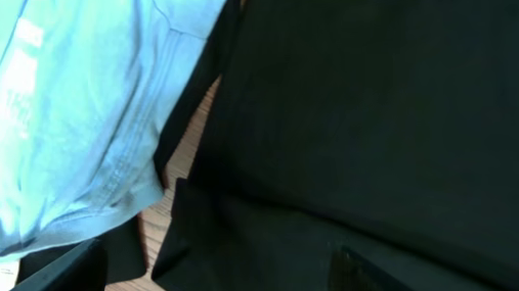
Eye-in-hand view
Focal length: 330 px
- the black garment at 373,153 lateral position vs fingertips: Right by 10.8 cm
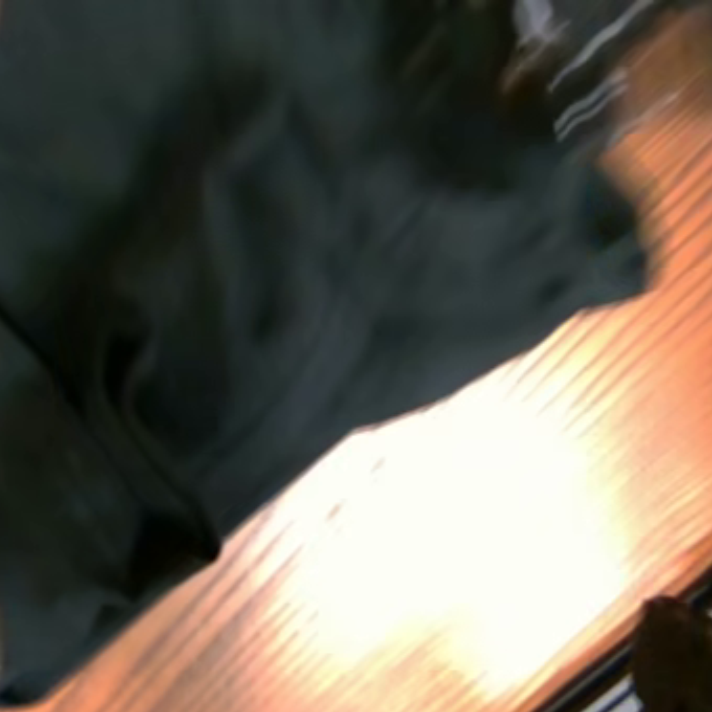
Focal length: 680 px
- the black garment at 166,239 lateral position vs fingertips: Left by 5.7 cm
